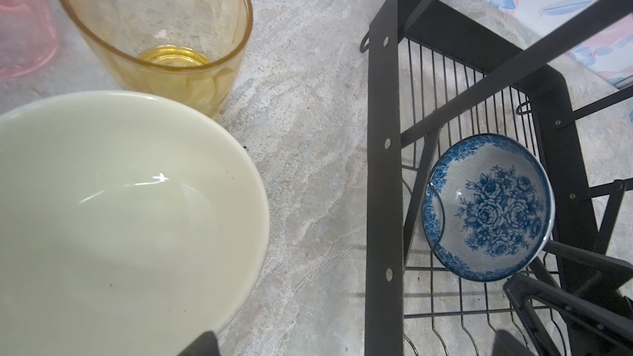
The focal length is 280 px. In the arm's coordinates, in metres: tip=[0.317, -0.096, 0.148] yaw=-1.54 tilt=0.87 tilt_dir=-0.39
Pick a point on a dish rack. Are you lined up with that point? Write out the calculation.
Dish rack: at (482, 85)
Spot straight below the gripper: (274, 311)
Offset right in the image ≈ 0.075 m
Offset up in the image ≈ 0.115 m
Image right, in the arm's axes = (cos(yaw), sin(yaw)) = (cos(-1.54), sin(-1.54)) = (0.031, -1.000)
Image up, in the arm's axes = (-sin(yaw), cos(yaw)) = (1.000, 0.031)
Move = offset right × image right + offset up × image up = 0.075 × (0.031, -1.000) + 0.115 × (1.000, 0.031) = (0.117, -0.071) m
New position = tip + move = (0.317, -0.096) + (0.117, -0.071) = (0.434, -0.167) m
Distance to move = √(0.117² + (-0.071)²) = 0.137 m
Lined up (within 0.02 m)? 0.137 ≥ 0.02, so no
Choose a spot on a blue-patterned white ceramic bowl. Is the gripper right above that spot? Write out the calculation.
Blue-patterned white ceramic bowl: at (490, 187)
Spot straight below the gripper: (274, 311)
Offset right in the image ≈ 0.165 m
Offset up in the image ≈ 0.093 m
Image right, in the arm's axes = (cos(yaw), sin(yaw)) = (cos(-1.54), sin(-1.54)) = (0.031, -1.000)
Image up, in the arm's axes = (-sin(yaw), cos(yaw)) = (1.000, 0.031)
Move = offset right × image right + offset up × image up = 0.165 × (0.031, -1.000) + 0.093 × (1.000, 0.031) = (0.098, -0.162) m
New position = tip + move = (0.317, -0.096) + (0.098, -0.162) = (0.415, -0.258) m
Distance to move = √(0.098² + (-0.162)²) = 0.189 m
Lined up (within 0.02 m)? 0.189 ≥ 0.02, so no
